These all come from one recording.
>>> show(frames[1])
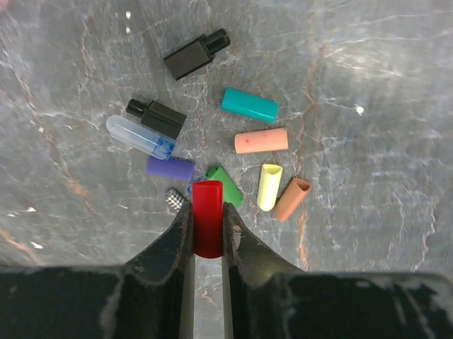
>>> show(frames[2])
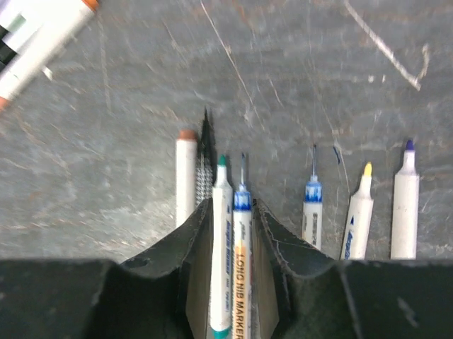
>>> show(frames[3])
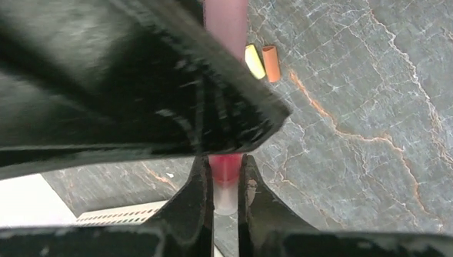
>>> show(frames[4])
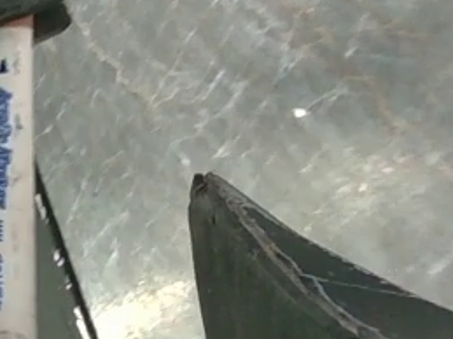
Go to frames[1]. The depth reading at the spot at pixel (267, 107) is 16.6 centimetres.
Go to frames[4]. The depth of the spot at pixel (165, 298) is 37.9 centimetres.
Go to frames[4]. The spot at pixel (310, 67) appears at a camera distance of 33.2 centimetres.
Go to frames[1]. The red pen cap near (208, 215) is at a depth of 11.8 centimetres.
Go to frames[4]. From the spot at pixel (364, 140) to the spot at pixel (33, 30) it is 16.7 centimetres.
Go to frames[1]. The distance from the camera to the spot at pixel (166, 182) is 21.4 centimetres.
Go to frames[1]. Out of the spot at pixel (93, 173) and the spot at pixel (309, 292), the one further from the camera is the spot at pixel (93, 173).
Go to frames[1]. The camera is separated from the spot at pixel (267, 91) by 16.9 centimetres.
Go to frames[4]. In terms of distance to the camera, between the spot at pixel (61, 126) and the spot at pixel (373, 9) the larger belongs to the spot at pixel (61, 126).
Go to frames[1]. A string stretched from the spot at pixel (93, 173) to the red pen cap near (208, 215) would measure 13.4 centimetres.
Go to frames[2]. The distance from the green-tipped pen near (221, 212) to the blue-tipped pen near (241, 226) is 1.5 centimetres.
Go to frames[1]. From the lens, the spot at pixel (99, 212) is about 23.9 centimetres away.
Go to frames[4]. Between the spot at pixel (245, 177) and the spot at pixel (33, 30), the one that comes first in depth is the spot at pixel (33, 30).
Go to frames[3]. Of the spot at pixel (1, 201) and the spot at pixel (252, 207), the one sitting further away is the spot at pixel (1, 201).
